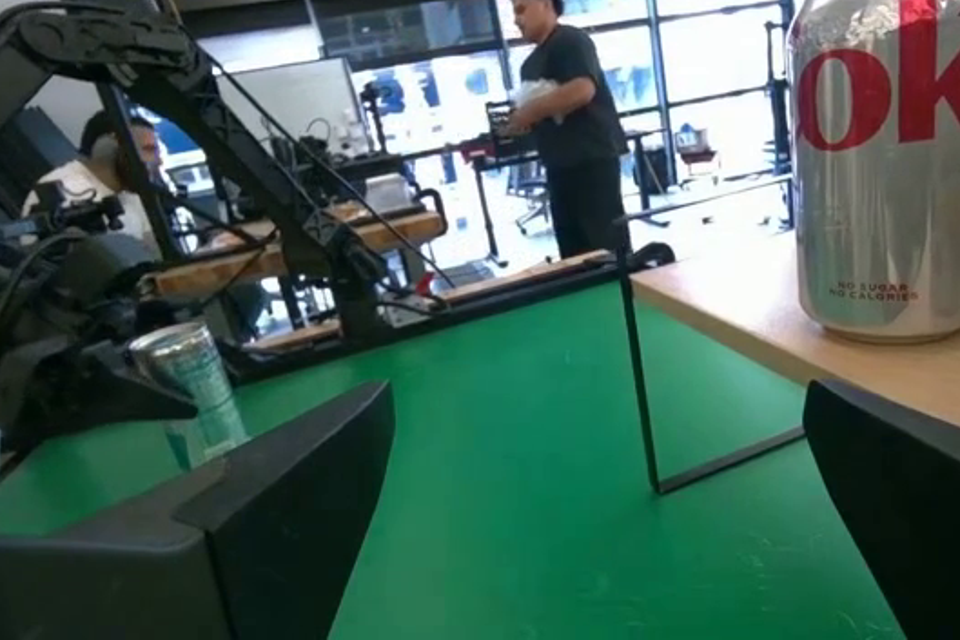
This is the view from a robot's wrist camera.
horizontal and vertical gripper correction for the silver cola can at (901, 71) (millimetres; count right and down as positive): (87, -62)
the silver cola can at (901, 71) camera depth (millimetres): 167
